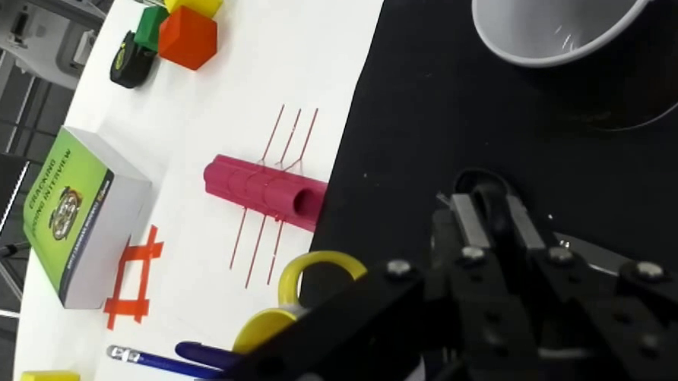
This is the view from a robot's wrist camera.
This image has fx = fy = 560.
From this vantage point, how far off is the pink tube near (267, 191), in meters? Roughly 0.485 meters.
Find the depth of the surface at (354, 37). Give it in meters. The depth is 0.496 meters.
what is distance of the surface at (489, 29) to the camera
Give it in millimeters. Roughly 262 millimeters.
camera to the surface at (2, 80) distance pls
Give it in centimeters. I'd say 280.7 centimeters.
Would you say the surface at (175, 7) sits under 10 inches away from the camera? Nope.
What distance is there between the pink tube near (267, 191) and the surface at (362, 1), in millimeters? 193 millimeters or so.
